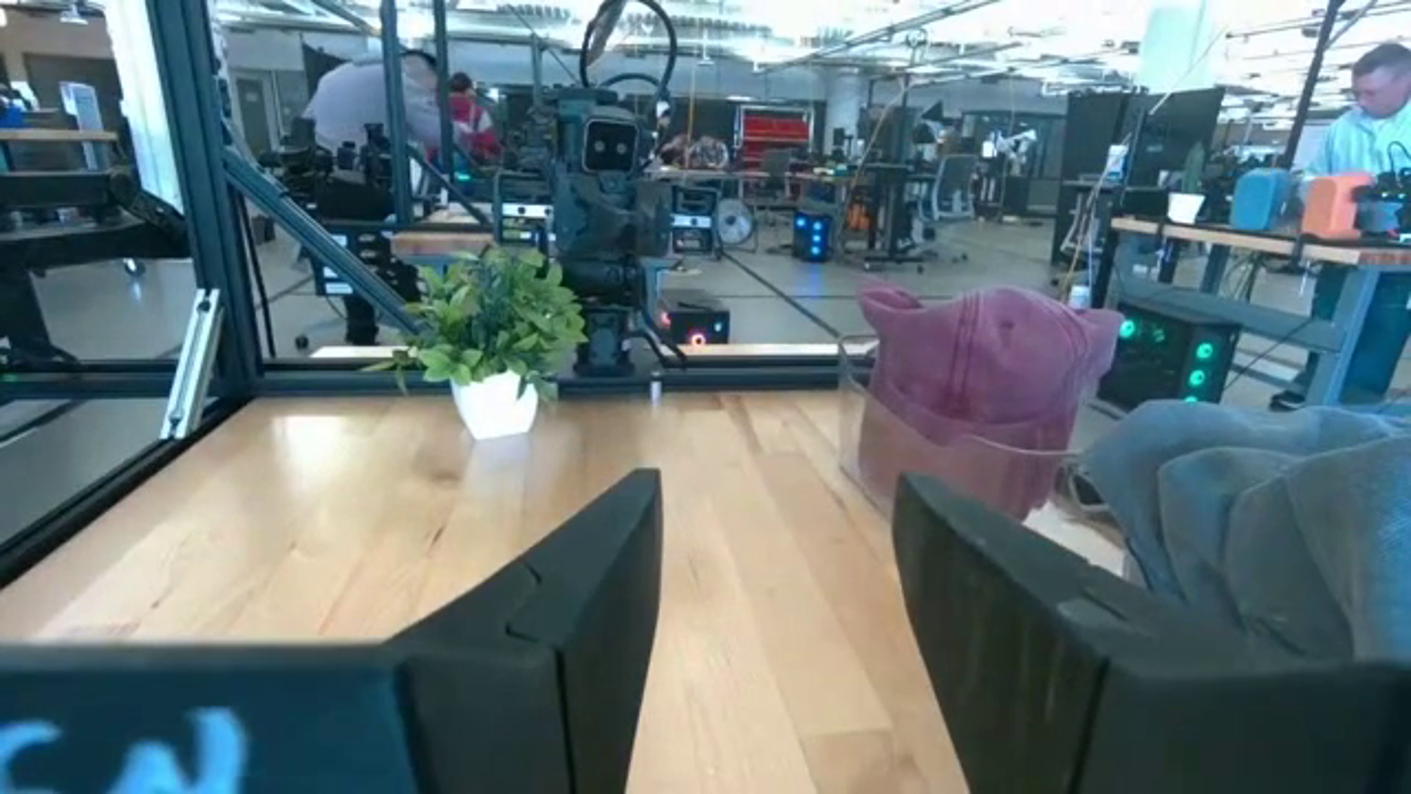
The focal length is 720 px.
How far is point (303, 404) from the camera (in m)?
0.694
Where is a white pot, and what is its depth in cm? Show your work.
Position in the image: (494, 406)
Edge pixels: (459, 412), (540, 399)
Span in the image = √((540 − 459)² + (412 − 399)²) = 82 px
True span ≈ 6.7 cm
Distance from the camera = focal length × true span / span in the image = 720 × 6.7 / 82 = 58.8 cm
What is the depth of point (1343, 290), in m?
2.820
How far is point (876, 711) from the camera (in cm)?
33.7
